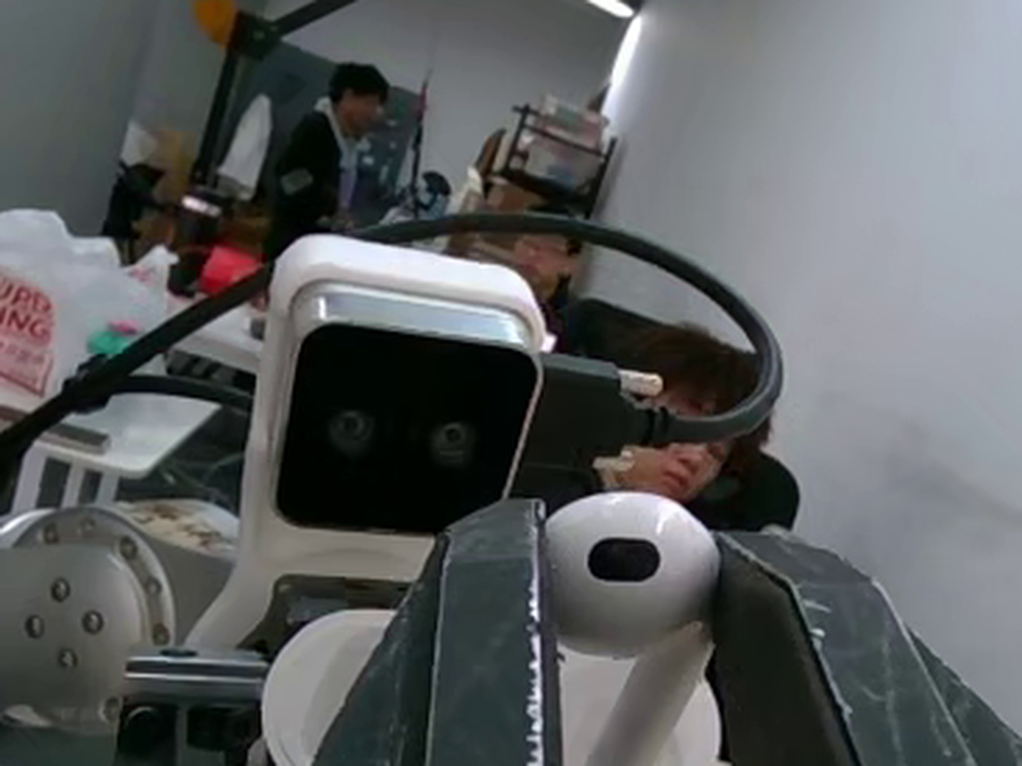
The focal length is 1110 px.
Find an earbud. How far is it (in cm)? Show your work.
Pixel: (633, 558)
Edge pixels: (632, 494), (632, 653)
Apparent size = 653 − 494 = 159 px
Physical size ≈ 1.4 cm
Distance = focal length × physical size / apparent size = 1110 × 1.4 / 159 = 9.8 cm
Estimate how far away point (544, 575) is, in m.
0.083
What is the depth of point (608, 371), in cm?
19.8
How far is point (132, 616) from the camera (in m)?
0.267
